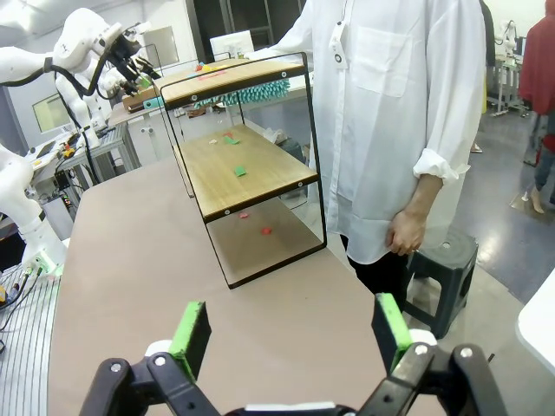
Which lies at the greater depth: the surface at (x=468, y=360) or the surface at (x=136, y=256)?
the surface at (x=136, y=256)
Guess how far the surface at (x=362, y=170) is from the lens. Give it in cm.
67.3 cm
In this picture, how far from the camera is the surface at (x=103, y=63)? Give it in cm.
68.4 cm
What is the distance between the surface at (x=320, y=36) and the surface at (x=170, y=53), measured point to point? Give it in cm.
621.2 cm
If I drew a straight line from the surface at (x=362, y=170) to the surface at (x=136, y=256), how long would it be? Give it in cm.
55.6 cm
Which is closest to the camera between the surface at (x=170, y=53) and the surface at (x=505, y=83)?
the surface at (x=505, y=83)
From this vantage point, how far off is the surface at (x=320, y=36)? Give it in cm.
68.0 cm
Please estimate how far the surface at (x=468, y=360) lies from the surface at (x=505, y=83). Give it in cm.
463.6 cm
